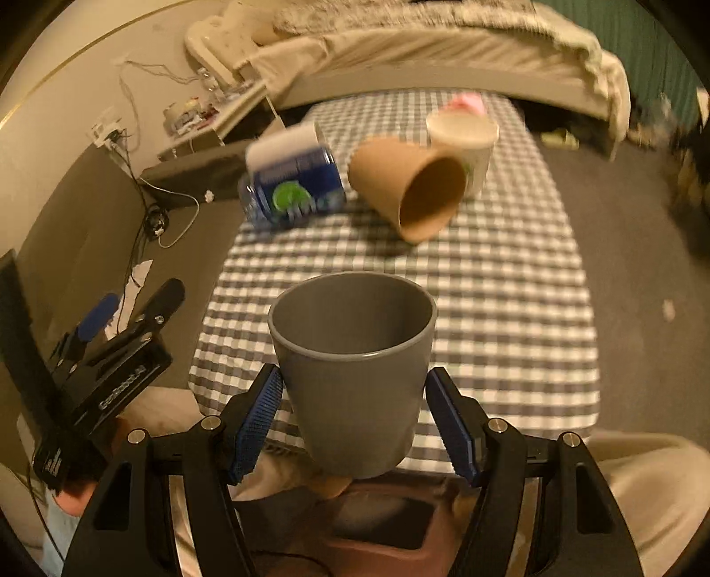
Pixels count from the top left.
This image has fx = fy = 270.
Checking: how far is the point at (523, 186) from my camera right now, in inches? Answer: approx. 10 inches
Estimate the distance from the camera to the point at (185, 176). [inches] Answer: approx. 27 inches
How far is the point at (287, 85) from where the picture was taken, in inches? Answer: approx. 39 inches
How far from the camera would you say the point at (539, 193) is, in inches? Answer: approx. 10 inches
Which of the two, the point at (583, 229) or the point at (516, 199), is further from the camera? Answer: the point at (583, 229)
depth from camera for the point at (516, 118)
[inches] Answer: approx. 13 inches
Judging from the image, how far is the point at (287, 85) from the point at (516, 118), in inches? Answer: approx. 46 inches
